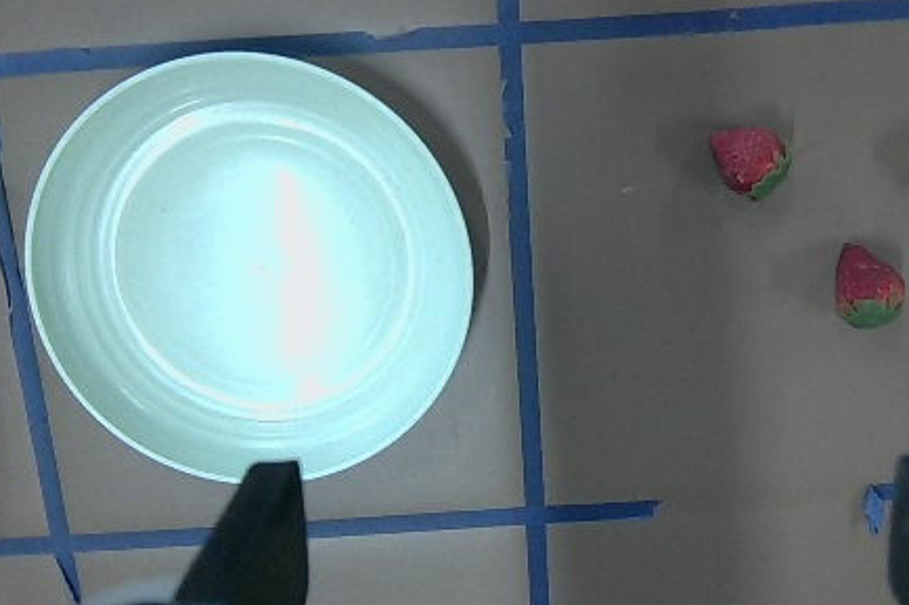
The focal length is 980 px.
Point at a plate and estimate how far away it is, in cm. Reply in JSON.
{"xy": [250, 254], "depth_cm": 45.0}
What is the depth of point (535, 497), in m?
0.49
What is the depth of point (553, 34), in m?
0.43
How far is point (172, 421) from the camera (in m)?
0.46
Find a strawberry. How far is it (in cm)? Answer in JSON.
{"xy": [752, 155], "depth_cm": 42.8}
